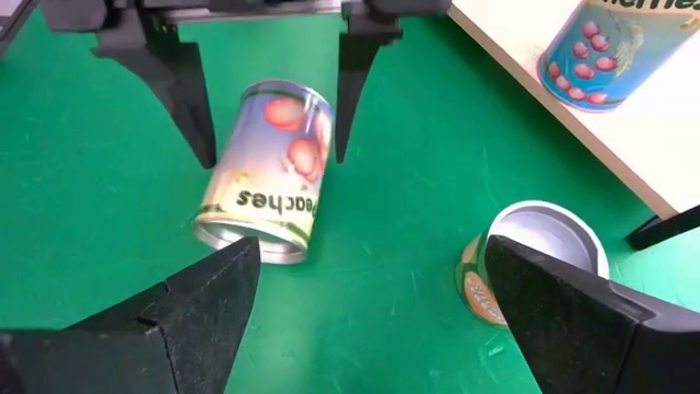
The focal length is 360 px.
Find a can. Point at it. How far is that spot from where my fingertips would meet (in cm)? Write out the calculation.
Where the fingertips would meet: at (381, 257), depth ≈ 10.9 cm
Can: at (264, 190), depth ≈ 19.2 cm
Forward = object depth - fingertip depth = 19.2 - 10.9 = 8.3 cm
Right of the fingertips ≈ -5.5 cm
Down from the fingertips ≈ -2.1 cm
Distance = √(forward² + right² + down²) = √(8.3² + (-5.5)² + (-2.1)²) = 10.2 cm
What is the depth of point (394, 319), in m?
0.224
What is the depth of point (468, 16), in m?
0.291
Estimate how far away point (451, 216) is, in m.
0.258
